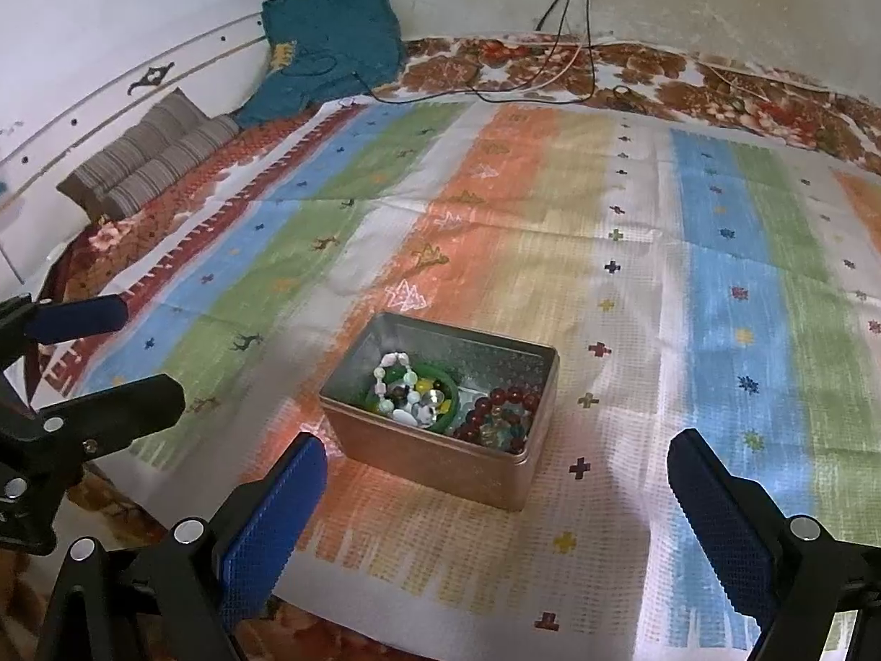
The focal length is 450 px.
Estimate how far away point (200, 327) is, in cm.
39.2
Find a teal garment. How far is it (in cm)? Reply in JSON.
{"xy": [343, 32], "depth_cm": 93.5}
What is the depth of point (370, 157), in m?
0.649
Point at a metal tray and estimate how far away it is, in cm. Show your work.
Location: (479, 360)
Endpoints: (414, 481), (457, 328)
Size in the image = sqrt((457 - 414)^2 + (481 - 328)^2) = 159 px
Physical size: about 11.1 cm
Distance from the camera = focal length * physical size / size in the image = 450 * 11.1 / 159 = 31.4 cm
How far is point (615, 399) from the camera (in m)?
0.330
